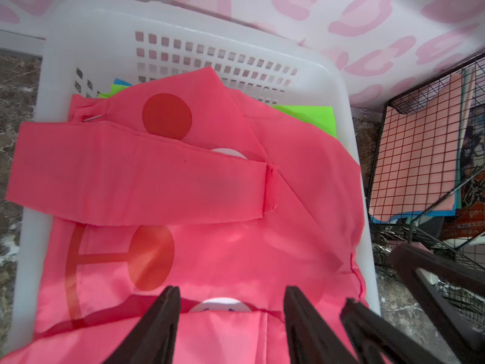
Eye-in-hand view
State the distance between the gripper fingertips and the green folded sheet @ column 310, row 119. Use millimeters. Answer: The gap is 174 mm.
